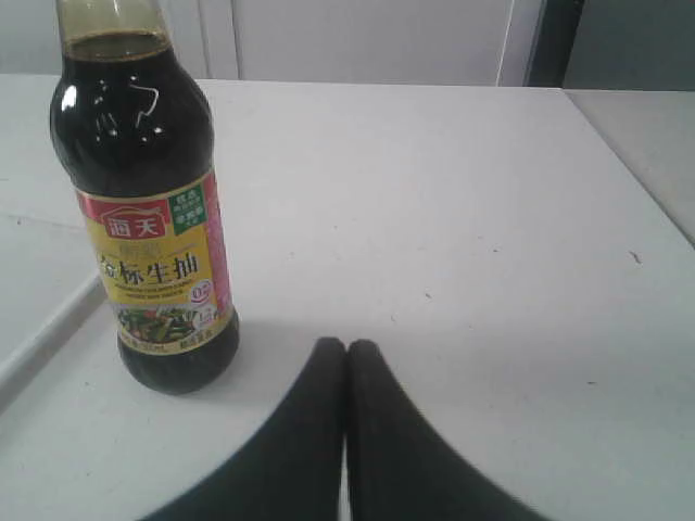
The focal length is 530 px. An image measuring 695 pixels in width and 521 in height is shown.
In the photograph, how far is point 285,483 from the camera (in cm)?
6.5

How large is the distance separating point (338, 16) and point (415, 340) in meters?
0.847

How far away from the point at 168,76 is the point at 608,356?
29.5 cm

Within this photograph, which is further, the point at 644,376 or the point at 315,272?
the point at 315,272

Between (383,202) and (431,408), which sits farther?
(383,202)

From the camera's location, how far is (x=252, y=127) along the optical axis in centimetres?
59.0

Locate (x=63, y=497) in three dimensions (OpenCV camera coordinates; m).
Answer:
(-0.136, 0.125, 0.259)

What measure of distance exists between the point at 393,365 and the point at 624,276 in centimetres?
19.4

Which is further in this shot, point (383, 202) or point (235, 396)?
point (383, 202)

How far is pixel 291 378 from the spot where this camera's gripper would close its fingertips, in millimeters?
206

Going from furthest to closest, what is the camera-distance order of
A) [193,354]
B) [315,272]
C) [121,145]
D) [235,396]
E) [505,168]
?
[505,168] → [315,272] → [235,396] → [193,354] → [121,145]

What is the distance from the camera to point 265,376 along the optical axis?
318 millimetres

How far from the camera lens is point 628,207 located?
1.530 ft

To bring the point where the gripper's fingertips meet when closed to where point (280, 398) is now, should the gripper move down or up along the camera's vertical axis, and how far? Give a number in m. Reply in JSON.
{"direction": "down", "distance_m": 0.060}

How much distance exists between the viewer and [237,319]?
314 millimetres

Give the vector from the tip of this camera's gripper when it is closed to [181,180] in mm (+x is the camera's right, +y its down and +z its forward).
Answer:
(-69, -56, 107)

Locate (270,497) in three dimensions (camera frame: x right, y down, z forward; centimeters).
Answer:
(-0.9, 3.0, 6.1)

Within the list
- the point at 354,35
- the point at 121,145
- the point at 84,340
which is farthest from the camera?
the point at 354,35

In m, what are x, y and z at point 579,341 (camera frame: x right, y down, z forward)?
(0.148, 0.066, 0.342)

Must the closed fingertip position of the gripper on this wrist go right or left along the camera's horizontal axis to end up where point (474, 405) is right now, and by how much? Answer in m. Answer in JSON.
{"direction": "right", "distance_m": 0.073}

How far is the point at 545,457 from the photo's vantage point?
0.278 metres

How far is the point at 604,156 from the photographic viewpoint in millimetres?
541

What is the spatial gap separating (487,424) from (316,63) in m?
0.922

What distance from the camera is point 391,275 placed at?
392 millimetres

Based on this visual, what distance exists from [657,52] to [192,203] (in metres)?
1.012

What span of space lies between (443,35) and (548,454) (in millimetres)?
930

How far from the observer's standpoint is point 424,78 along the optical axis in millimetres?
1103
